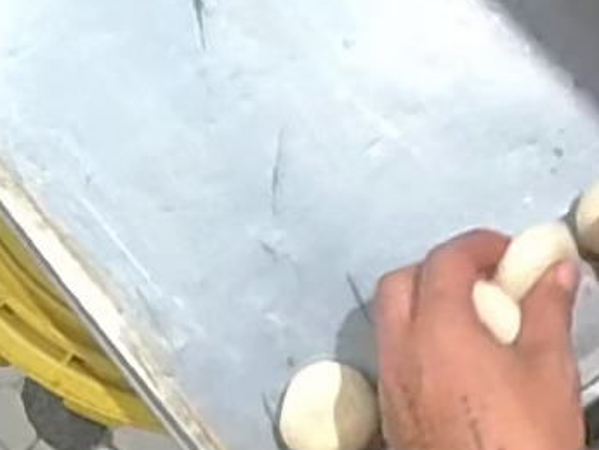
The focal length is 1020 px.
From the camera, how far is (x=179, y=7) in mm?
532

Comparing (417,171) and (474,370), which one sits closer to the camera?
(474,370)

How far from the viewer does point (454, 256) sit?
1.492ft

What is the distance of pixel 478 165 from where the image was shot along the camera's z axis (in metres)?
0.528

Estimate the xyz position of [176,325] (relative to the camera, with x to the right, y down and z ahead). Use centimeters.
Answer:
(-6.6, 5.4, 54.1)

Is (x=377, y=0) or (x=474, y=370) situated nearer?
(x=474, y=370)

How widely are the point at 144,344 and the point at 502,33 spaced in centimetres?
24.2

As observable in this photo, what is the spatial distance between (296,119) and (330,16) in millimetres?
54

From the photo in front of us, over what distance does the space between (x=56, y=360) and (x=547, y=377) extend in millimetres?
300

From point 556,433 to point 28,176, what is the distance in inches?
11.67

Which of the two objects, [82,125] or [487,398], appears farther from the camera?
[82,125]

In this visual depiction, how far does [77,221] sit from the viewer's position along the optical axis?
0.539 m

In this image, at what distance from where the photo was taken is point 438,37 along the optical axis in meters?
0.525

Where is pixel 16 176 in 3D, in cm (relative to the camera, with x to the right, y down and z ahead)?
(-15.0, -2.6, 53.6)

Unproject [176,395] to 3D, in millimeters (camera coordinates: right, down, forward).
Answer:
(-66, 91, 541)

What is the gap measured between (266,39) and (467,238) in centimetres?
15.0

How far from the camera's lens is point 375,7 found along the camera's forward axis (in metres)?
0.525

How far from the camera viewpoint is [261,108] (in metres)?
0.531

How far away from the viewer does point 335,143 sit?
531mm

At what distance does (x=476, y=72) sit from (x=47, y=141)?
224 millimetres

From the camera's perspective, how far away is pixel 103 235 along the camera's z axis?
54.0 centimetres
